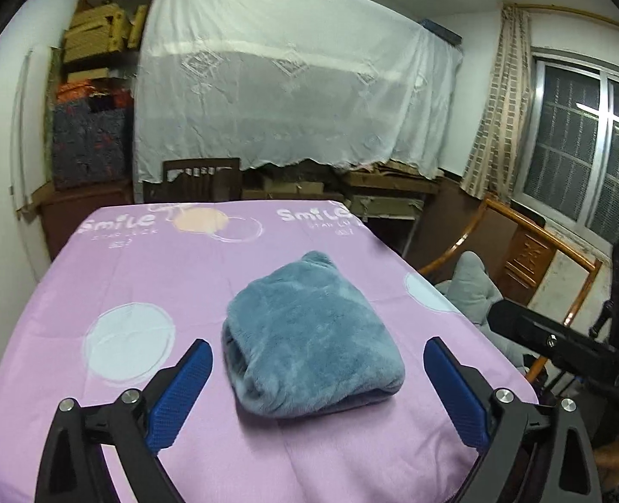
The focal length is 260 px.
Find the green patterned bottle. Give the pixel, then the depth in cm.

Can't see any green patterned bottle.

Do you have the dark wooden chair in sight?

Yes.

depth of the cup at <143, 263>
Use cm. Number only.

No cup in view.

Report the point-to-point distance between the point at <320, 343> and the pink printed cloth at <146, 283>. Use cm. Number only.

35.3

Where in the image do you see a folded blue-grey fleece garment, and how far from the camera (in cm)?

<309, 339>, 27.4 cm

